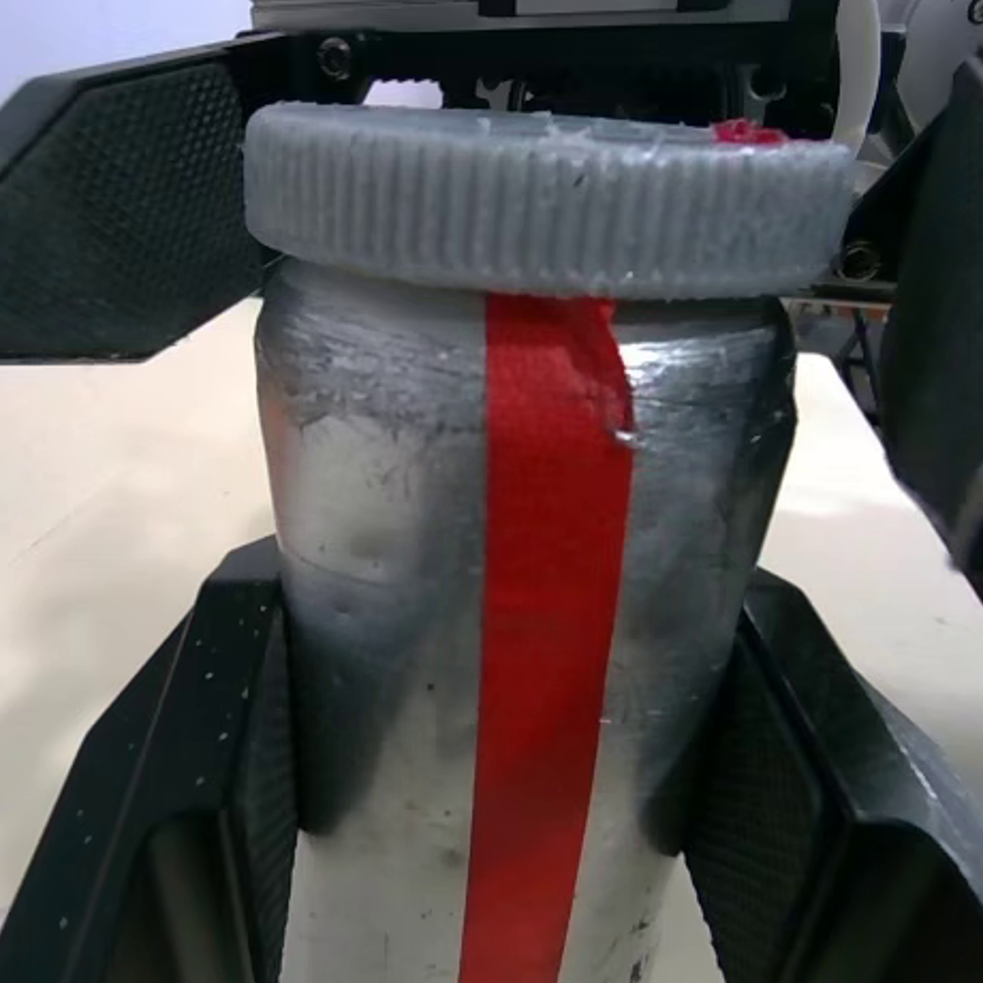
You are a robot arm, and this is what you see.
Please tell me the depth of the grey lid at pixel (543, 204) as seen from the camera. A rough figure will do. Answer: about 5 cm
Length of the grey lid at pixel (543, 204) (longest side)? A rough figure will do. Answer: about 4 cm
